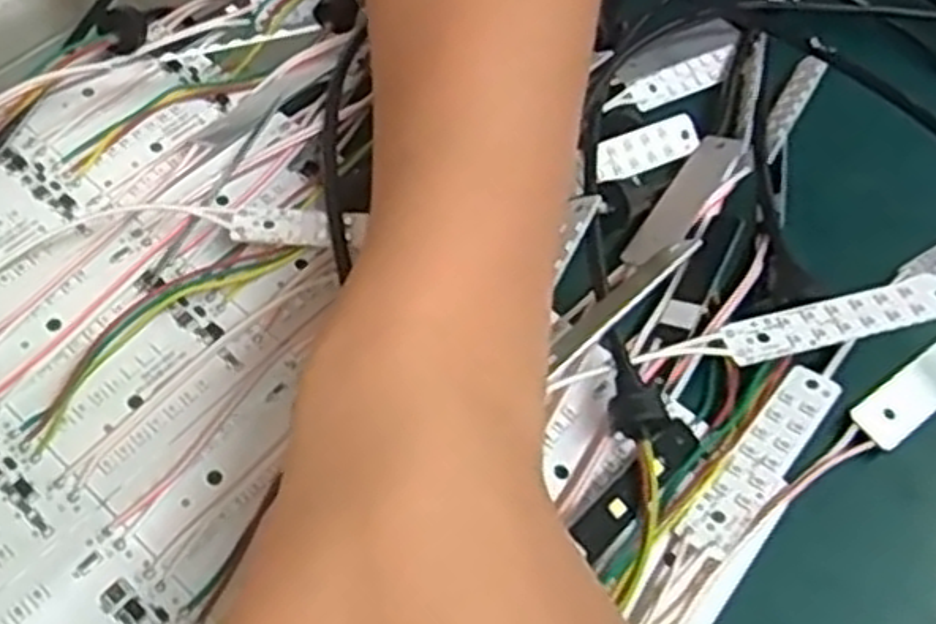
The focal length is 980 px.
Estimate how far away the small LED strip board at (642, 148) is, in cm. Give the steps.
Opposite edges: (596, 169), (697, 132)
Physical size ~ 3.2 cm
Size in the image = sqrt((697 - 596)**2 + (169 - 132)**2) = 108 px
Depth = focal length * physical size / size in the image = 980 * 3.2 / 108 = 29.0 cm
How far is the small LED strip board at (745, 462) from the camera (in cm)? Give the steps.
Opposite edges: (829, 377), (689, 547)
Physical size ~ 5.2 cm
Size in the image = sqrt((829 - 689)**2 + (547 - 377)**2) = 220 px
Depth = focal length * physical size / size in the image = 980 * 5.2 / 220 = 23.2 cm
